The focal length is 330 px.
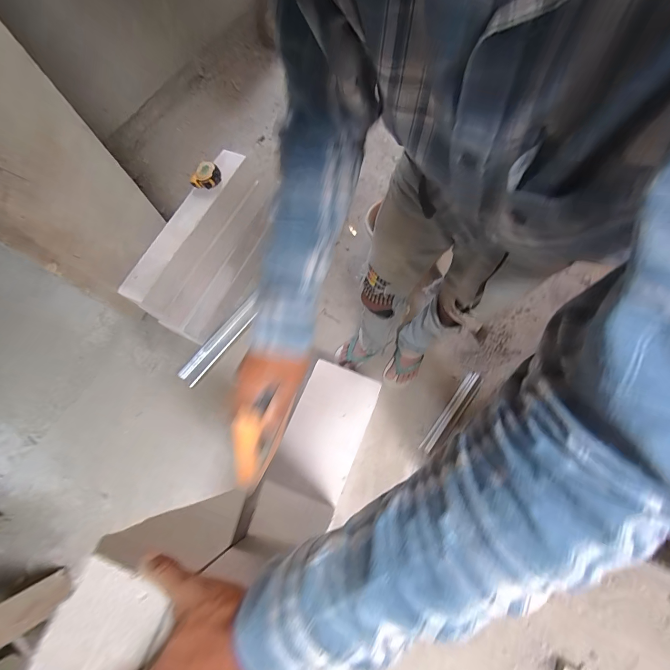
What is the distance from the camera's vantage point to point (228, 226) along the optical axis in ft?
3.74

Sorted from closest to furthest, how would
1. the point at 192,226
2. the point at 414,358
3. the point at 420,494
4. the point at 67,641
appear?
the point at 420,494
the point at 67,641
the point at 192,226
the point at 414,358

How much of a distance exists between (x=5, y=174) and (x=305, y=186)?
2.455 feet

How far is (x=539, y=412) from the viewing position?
0.493ft

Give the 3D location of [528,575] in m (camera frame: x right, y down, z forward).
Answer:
(0.084, 0.105, 0.142)

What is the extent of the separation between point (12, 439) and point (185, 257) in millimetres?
973

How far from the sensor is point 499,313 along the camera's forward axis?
4.203 ft

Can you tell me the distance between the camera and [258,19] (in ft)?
5.93

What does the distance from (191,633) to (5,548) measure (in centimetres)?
139.4

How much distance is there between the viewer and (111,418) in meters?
1.23

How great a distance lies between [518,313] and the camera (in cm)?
127.6

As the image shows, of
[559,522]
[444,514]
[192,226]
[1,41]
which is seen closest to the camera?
[559,522]

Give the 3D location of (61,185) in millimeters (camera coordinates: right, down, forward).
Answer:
(-692, -378, 824)

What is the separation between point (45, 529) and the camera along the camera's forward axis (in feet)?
3.61

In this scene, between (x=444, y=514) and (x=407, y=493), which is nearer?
(x=444, y=514)

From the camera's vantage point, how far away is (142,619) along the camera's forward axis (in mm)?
259

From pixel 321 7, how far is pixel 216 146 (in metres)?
1.85

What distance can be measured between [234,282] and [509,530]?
1.28 metres

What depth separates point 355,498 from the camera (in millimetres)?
1094

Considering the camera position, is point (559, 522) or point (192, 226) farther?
point (192, 226)

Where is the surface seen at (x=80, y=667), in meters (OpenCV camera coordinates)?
(-0.196, 0.256, 0.250)

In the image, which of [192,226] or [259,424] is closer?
[259,424]

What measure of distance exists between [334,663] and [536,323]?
1.32m
